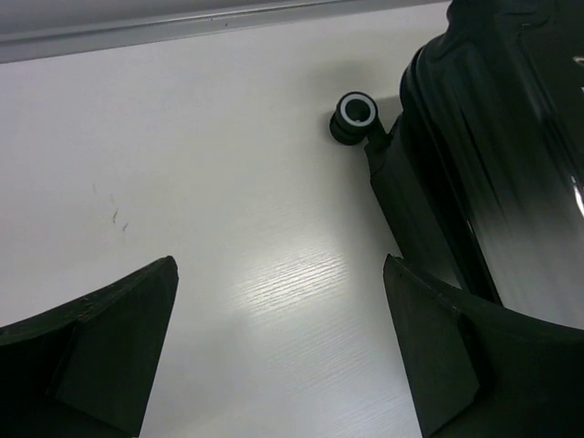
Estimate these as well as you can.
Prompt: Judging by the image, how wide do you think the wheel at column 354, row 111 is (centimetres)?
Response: Around 7.0 cm

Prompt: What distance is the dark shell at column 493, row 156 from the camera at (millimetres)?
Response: Around 300 mm

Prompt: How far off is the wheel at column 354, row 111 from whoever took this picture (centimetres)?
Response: Around 46.3 cm

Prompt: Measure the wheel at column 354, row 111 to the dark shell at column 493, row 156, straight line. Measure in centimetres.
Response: Around 20.5 cm

